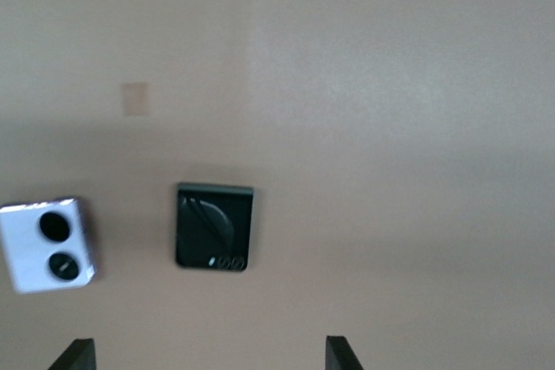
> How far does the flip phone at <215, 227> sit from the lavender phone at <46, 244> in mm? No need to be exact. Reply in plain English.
The actual distance between the lavender phone at <46, 244> and the flip phone at <215, 227> is close to 161 millimeters.
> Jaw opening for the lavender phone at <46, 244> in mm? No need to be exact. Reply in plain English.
In reality, the lavender phone at <46, 244> is 80 millimeters wide.
